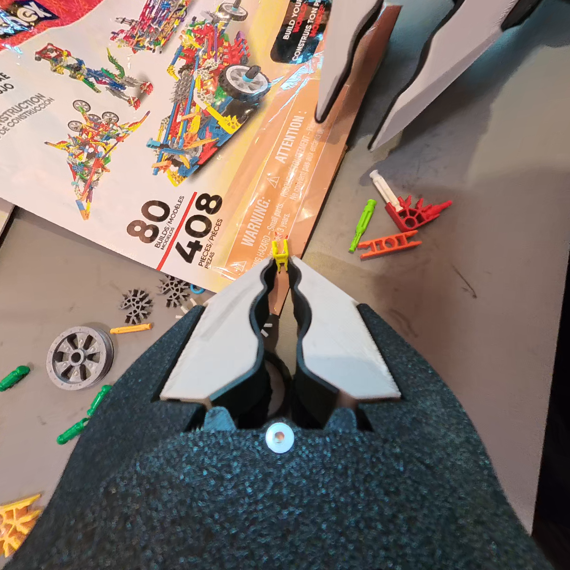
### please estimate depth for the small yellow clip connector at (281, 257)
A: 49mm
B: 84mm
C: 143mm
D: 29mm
C

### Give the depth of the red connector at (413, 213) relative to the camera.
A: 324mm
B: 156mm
B

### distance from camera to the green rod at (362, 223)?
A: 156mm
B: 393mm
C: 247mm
A

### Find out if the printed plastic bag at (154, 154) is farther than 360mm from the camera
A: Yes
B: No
B

